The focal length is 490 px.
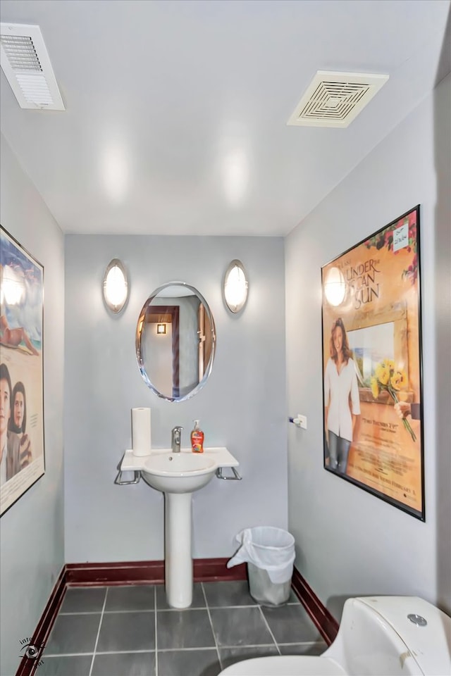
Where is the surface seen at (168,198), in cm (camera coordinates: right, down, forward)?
(-31, -75, 262)

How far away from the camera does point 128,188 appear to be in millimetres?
2471

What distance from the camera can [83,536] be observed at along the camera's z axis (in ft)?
10.5

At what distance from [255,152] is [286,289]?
140 cm

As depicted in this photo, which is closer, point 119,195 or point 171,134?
point 171,134

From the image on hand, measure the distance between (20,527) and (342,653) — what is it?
4.58 feet

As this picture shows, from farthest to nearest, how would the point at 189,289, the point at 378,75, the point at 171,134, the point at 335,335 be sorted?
the point at 189,289 → the point at 335,335 → the point at 171,134 → the point at 378,75

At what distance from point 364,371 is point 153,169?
1.32 metres

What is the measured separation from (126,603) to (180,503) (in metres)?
0.69

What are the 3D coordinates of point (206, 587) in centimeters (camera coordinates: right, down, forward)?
(-12, 162, 314)

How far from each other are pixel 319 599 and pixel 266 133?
2375 mm

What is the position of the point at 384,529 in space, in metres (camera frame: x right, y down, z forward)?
(0.64, 0.77, 1.95)

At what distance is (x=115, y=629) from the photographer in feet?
8.67

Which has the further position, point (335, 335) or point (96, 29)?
point (335, 335)

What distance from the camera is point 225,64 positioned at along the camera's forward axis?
1.48 meters

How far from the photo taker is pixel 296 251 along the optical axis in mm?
3154

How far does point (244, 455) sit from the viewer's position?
3330 millimetres

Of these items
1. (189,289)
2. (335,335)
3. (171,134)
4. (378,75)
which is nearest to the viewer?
(378,75)

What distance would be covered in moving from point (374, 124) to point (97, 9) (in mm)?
1097

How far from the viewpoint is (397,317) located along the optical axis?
184 cm

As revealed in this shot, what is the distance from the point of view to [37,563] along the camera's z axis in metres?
2.41

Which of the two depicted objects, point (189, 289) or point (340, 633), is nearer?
point (340, 633)

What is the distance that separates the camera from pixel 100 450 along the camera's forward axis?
323cm
